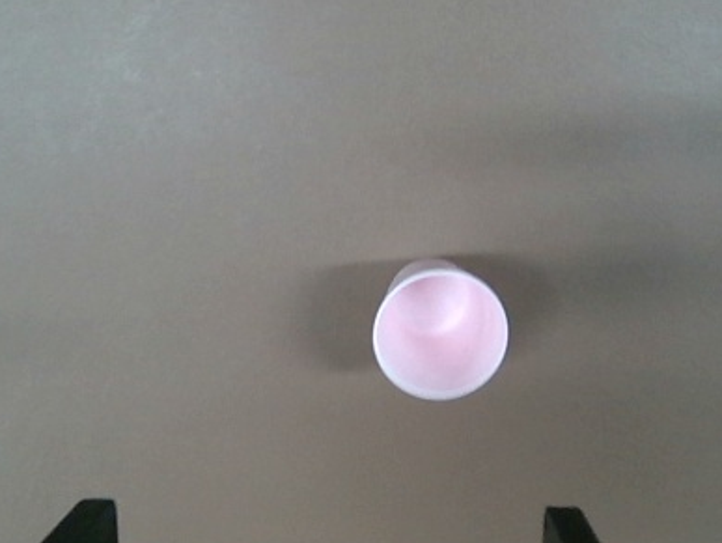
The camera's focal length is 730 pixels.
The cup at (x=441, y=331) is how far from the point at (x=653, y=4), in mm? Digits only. 249
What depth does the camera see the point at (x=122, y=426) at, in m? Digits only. 0.518
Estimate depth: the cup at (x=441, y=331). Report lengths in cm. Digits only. 48.2
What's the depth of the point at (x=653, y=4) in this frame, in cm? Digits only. 45.3
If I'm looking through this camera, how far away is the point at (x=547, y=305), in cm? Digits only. 49.9
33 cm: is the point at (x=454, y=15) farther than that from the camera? yes
